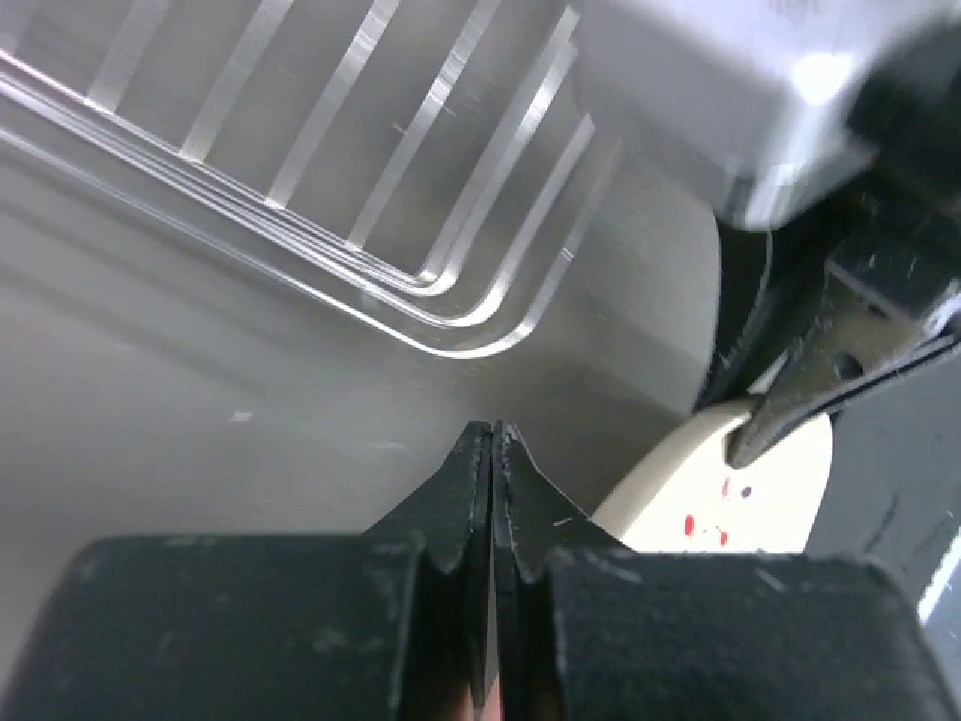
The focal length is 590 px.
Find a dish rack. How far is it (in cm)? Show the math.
Pixel: (392, 156)
Edge pixels: (72, 179), (608, 179)
Apparent size = 608 - 72 = 536 px
Physical size ≈ 21.1 cm
Depth = focal length * physical size / apparent size = 590 * 21.1 / 536 = 23.2 cm
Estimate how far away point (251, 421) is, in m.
0.236
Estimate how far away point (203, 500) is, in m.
0.236
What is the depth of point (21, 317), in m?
0.211
